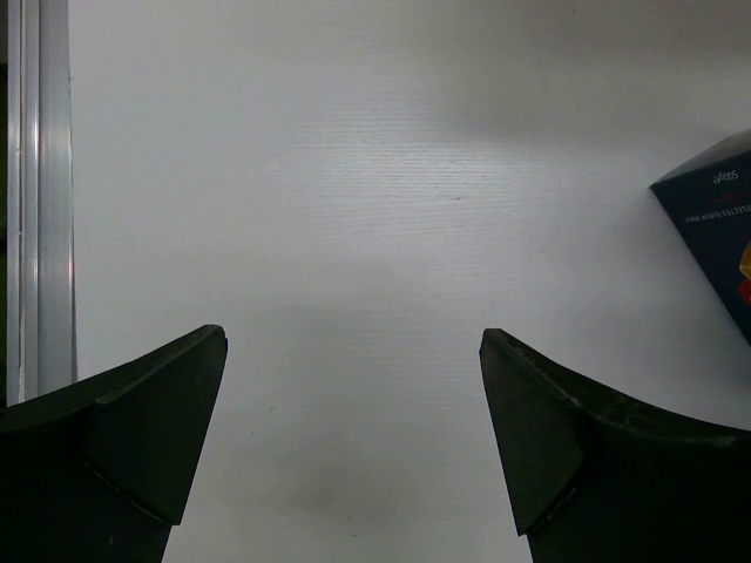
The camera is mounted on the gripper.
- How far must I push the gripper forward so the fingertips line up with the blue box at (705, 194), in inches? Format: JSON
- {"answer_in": 6.2}
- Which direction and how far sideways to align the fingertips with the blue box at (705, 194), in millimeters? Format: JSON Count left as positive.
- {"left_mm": -228}
